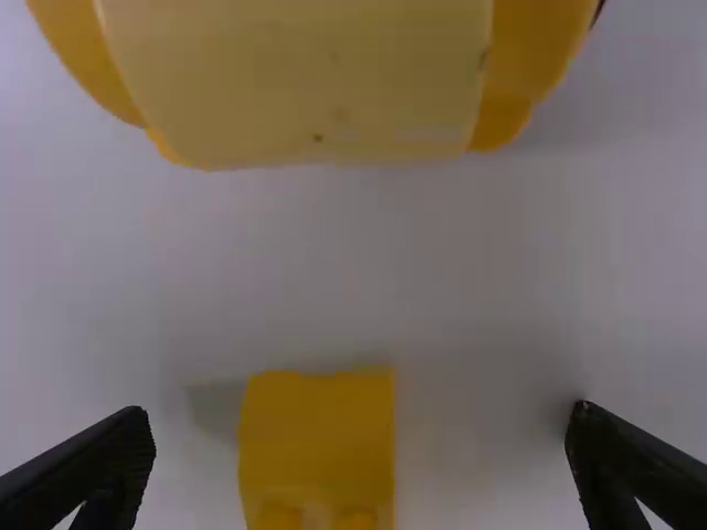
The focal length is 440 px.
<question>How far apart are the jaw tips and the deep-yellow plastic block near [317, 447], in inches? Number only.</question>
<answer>0.6</answer>
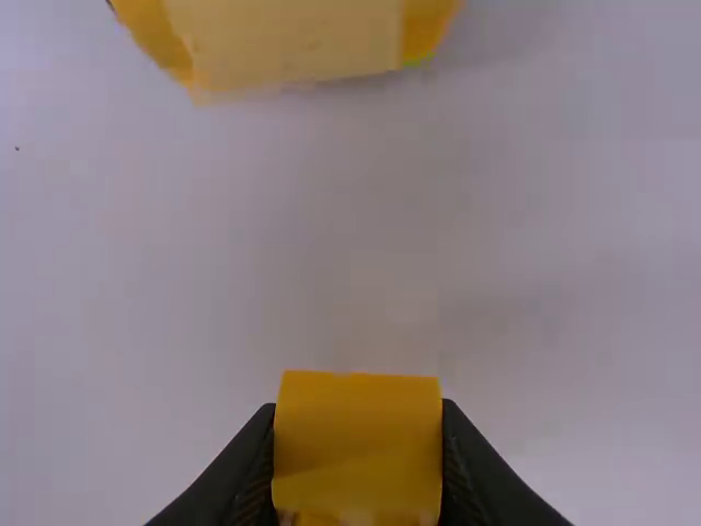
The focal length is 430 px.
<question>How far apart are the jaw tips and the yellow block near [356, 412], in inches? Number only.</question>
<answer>0.6</answer>
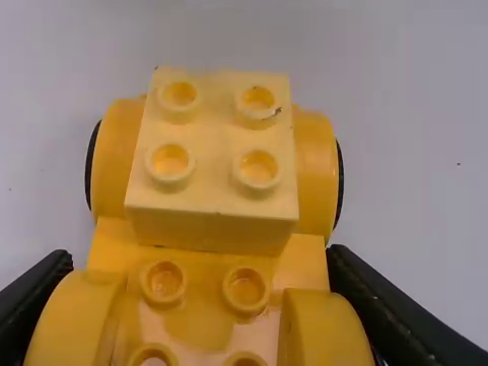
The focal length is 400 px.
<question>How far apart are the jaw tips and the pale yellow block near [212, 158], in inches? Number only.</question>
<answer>1.4</answer>
